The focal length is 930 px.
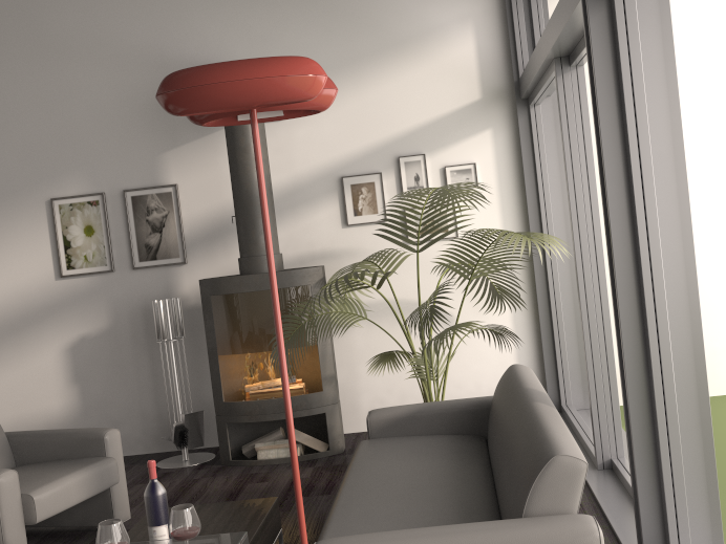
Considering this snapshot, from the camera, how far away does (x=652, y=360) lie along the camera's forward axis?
3.23m

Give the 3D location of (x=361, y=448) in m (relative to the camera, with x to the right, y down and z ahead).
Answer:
(-0.01, 0.83, 4.37)

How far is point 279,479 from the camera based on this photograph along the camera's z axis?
5638mm

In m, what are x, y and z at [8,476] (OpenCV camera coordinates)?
(-1.59, 0.92, 4.25)

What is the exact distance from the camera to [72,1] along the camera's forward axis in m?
6.74

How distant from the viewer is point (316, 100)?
6.82 feet

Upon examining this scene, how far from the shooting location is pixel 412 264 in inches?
260

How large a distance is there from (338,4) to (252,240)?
1.85 meters

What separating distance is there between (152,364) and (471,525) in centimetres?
455

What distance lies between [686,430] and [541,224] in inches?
128

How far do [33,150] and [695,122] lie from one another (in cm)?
472

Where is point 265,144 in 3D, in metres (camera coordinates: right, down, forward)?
(-0.63, -0.84, 6.12)

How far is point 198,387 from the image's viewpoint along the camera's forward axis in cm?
680

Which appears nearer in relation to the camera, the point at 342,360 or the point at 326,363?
the point at 326,363

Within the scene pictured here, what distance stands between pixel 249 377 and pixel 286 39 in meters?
2.40

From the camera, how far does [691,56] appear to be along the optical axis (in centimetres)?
637

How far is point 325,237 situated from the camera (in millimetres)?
6662

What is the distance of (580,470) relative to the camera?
2694mm

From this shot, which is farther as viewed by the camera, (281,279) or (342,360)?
(342,360)

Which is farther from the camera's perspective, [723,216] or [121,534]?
[723,216]

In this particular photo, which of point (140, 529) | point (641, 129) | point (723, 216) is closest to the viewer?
point (641, 129)

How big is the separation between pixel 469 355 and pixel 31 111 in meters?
3.61

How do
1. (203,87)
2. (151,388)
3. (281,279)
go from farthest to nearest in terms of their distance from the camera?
(151,388) → (281,279) → (203,87)
